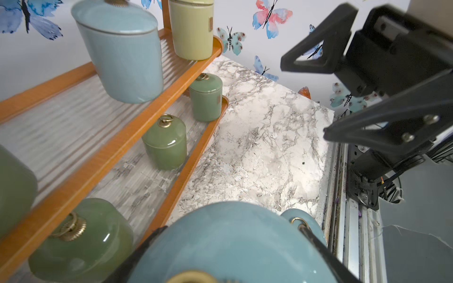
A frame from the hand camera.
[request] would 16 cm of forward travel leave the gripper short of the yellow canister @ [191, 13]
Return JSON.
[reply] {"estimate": true}
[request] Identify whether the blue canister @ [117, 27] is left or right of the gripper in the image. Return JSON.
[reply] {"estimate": "left"}
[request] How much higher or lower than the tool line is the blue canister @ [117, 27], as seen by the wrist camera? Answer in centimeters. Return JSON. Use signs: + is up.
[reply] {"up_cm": 11.3}
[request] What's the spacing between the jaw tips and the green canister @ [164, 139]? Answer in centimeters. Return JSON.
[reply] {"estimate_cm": 20.8}
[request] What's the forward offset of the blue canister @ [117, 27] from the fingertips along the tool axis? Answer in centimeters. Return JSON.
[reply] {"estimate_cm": 12.3}
